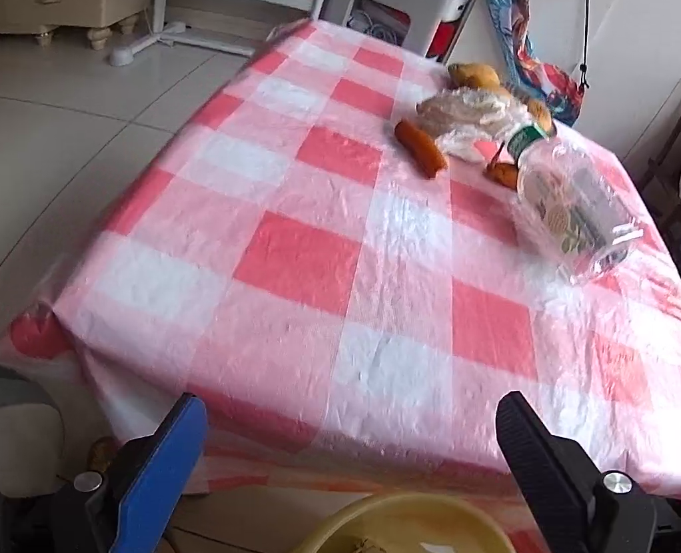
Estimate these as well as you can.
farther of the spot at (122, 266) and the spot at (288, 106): spot at (288, 106)
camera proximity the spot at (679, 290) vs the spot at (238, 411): spot at (238, 411)
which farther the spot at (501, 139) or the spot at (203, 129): spot at (501, 139)
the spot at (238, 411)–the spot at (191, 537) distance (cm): 42
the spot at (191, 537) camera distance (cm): 43
